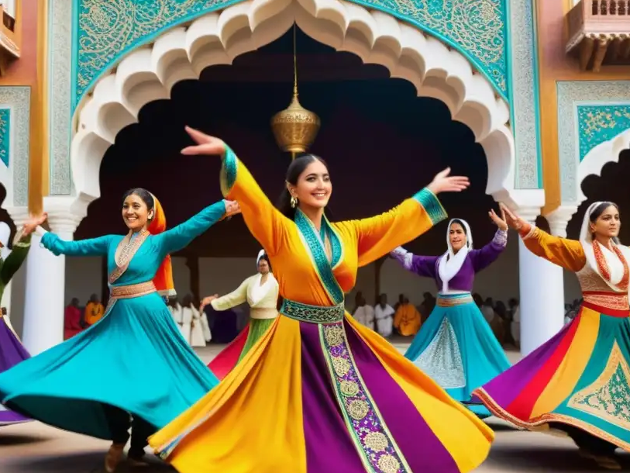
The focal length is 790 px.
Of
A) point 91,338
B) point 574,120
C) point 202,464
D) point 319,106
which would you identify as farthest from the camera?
point 319,106

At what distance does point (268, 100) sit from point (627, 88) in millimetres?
5814

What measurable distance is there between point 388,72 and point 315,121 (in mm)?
3248

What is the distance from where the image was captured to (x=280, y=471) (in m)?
2.07

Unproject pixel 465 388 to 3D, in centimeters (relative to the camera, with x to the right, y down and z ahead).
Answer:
(83, 84, 438)

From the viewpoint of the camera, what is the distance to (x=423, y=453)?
7.10ft

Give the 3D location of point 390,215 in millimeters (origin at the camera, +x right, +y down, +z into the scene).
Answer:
(241, -68, 2524)

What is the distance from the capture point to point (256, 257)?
1257 centimetres

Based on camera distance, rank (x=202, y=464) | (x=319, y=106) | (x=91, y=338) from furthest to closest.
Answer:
(x=319, y=106), (x=91, y=338), (x=202, y=464)

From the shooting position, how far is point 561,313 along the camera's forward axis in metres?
6.64

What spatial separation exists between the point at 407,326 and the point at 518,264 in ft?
6.93

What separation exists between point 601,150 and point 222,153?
17.0 ft

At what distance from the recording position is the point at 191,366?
3.32m

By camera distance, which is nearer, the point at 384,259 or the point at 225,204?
the point at 225,204

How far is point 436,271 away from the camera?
16.0ft

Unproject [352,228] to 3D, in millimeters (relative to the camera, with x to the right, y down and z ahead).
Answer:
(118, -26, 2507)

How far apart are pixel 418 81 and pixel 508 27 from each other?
89 cm

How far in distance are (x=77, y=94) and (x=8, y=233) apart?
8.79ft

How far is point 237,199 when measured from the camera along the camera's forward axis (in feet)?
7.43

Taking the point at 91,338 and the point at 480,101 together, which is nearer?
the point at 91,338

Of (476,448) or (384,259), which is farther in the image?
(384,259)

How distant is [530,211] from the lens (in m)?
6.62

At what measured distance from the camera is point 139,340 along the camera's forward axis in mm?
3214
